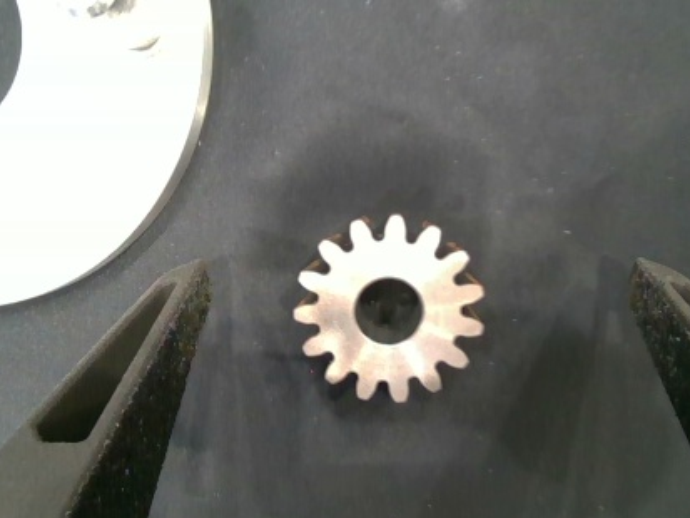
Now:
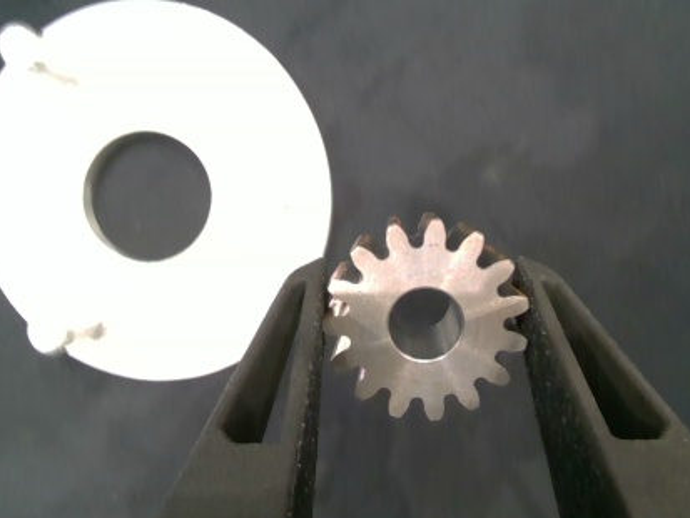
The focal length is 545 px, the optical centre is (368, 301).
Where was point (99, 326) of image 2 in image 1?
out of view
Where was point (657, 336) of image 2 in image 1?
out of view
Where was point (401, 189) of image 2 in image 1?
[318, 29]
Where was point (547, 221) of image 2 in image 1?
[539, 78]
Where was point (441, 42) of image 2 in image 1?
out of view
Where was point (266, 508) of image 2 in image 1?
on the gripper
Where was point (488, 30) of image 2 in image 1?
out of view
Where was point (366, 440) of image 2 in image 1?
[268, 405]
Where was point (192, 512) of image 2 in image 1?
on the gripper
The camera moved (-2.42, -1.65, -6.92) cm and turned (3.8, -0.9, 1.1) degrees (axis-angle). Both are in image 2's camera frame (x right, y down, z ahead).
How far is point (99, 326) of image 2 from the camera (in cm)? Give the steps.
Same point in image 1: out of view, so can't triangulate
Depth ≈ 21.4 cm
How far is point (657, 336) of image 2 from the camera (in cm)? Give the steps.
Same point in image 1: out of view, so can't triangulate
Depth ≈ 20.8 cm
